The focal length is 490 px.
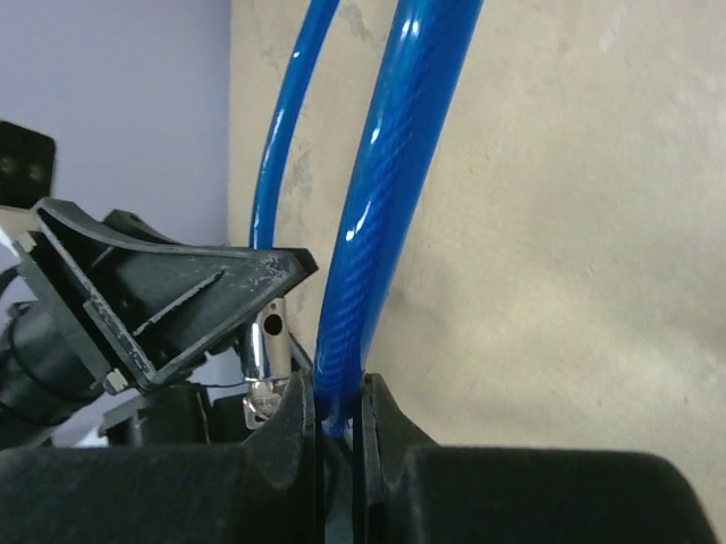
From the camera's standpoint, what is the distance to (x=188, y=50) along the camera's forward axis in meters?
0.54

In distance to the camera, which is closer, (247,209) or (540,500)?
(540,500)

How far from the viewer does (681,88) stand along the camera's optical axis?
0.15 metres

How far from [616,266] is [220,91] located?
1.724ft

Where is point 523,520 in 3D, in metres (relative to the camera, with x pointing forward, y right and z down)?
(0.031, 0.010, 0.016)

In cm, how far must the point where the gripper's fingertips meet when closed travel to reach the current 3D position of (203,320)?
8.9

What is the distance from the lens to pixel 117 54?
20.22 inches

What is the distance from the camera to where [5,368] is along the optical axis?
234mm

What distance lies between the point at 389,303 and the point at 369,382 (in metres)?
0.18

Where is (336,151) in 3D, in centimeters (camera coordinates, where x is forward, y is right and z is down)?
(33.7, -1.8, -8.2)

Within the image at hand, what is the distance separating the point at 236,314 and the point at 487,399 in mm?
121

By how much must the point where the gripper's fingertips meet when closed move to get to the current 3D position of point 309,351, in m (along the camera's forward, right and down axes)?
(0.271, -0.040, 0.040)

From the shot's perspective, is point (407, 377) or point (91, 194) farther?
point (91, 194)

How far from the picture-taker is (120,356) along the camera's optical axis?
21.1cm

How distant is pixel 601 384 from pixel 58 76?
56.7 cm

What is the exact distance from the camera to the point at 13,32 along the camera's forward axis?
1.525 ft

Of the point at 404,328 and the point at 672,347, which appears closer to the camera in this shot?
the point at 672,347

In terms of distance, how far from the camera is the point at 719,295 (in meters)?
0.14

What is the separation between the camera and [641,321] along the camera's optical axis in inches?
6.40

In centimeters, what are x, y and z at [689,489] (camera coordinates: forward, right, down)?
(3.3, 2.2, 1.5)

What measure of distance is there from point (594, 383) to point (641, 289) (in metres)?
0.04

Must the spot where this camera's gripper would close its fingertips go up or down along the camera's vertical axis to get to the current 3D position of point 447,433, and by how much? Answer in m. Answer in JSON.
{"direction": "down", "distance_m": 0.057}

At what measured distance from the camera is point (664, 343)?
0.16 m

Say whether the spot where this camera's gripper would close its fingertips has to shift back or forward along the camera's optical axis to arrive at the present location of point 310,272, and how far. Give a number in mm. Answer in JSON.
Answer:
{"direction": "forward", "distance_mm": 87}

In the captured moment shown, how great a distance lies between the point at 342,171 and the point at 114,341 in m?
0.18

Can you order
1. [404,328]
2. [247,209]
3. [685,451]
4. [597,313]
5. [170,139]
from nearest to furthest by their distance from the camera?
1. [685,451]
2. [597,313]
3. [404,328]
4. [247,209]
5. [170,139]

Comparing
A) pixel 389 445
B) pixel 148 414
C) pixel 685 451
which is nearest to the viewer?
pixel 389 445
